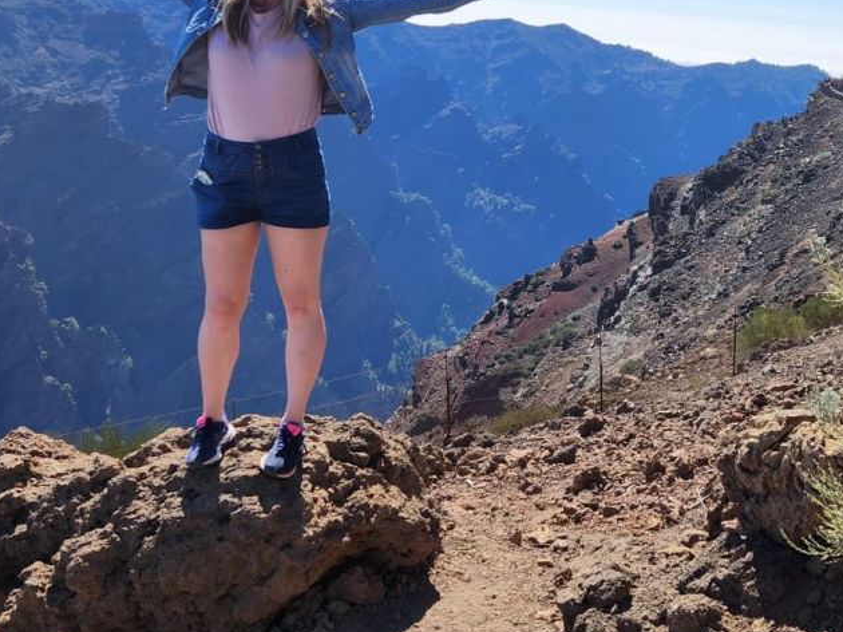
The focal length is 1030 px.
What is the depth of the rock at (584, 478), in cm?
614.1
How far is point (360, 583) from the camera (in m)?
4.73
